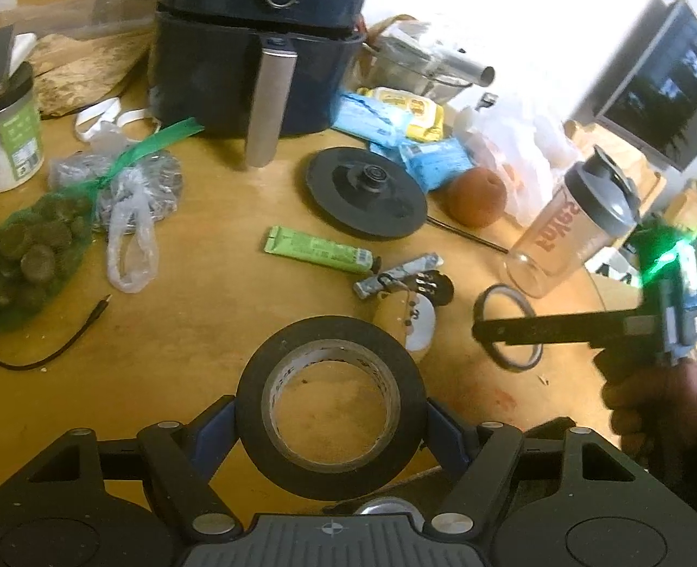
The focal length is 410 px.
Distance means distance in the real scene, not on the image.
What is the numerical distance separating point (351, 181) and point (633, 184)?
32.0 cm

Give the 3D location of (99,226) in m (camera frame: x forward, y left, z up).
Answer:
(0.319, 0.229, 0.057)

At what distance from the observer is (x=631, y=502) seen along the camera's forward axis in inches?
2.06

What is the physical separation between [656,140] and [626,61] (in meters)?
0.46

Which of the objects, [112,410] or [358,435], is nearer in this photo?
[112,410]

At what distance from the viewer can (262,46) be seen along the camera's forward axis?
0.33m

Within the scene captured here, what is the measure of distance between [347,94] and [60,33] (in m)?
0.50

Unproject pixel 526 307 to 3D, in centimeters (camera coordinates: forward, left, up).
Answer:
(46.2, -21.9, -2.6)

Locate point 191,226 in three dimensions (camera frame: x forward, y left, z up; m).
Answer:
(0.369, 0.152, 0.057)

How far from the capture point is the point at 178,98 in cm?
39.0

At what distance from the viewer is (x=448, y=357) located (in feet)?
1.25

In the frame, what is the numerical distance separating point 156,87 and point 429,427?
45.1 cm

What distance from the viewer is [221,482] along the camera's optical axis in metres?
0.25

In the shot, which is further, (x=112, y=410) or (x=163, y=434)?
(x=112, y=410)

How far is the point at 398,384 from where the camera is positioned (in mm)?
144

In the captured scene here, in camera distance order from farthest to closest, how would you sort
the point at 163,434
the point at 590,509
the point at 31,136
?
1. the point at 31,136
2. the point at 163,434
3. the point at 590,509

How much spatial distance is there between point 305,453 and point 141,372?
14.1cm

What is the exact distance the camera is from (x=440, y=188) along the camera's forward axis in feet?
1.77

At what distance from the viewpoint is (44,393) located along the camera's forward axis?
0.770 ft

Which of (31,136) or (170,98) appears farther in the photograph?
(170,98)

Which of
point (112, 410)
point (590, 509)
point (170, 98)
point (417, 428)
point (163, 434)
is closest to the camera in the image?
point (590, 509)

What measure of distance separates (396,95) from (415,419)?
55.5 centimetres

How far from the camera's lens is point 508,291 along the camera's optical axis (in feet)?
1.53
